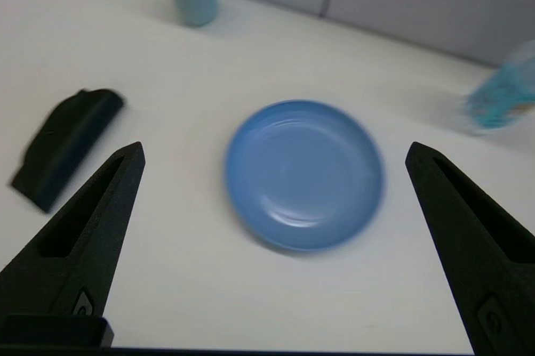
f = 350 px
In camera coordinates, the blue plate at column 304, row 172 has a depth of 46 centimeters.
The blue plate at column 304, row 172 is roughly 20 centimeters across.
